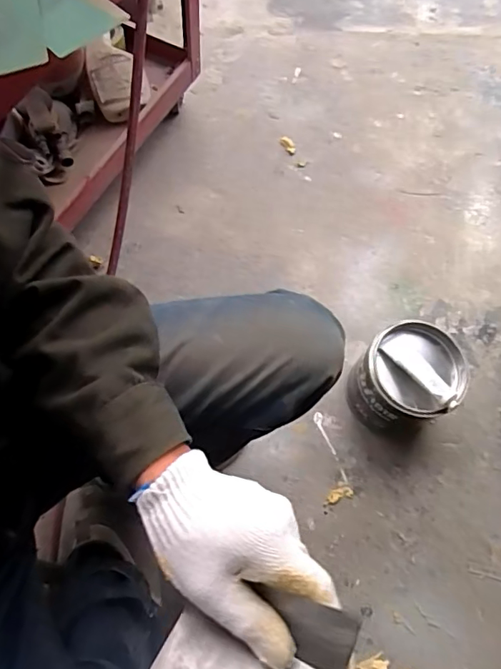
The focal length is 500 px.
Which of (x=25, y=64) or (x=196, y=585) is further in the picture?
(x=25, y=64)

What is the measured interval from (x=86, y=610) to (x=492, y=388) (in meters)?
0.757

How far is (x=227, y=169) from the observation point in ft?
3.484

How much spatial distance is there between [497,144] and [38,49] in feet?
3.238

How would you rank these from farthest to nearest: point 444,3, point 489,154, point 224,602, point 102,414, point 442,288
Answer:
point 444,3 > point 489,154 > point 442,288 > point 102,414 > point 224,602

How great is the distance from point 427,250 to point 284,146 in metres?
0.382

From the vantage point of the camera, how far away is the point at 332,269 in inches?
40.15

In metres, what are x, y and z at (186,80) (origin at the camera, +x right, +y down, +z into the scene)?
(-0.131, -0.519, 0.985)

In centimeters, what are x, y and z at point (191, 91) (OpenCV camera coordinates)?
(-13.6, -56.4, 111.9)

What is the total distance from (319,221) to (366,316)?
0.226 m

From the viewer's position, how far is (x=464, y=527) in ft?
2.787

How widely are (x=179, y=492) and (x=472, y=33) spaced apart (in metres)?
1.393

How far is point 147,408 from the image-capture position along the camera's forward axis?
0.346 m

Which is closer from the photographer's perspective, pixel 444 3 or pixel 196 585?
pixel 196 585

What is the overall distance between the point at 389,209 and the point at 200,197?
1.318 feet

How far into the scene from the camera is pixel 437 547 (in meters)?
0.838

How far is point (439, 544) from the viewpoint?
2.756 ft

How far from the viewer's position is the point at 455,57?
1.209m

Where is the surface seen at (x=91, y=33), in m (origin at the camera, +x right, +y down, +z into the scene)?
(-0.190, -0.361, 0.570)

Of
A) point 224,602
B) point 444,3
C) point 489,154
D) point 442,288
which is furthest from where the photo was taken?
point 444,3

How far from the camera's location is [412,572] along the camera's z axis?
32.45 inches

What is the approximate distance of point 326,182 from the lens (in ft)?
3.556

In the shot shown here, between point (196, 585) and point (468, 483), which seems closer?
point (196, 585)
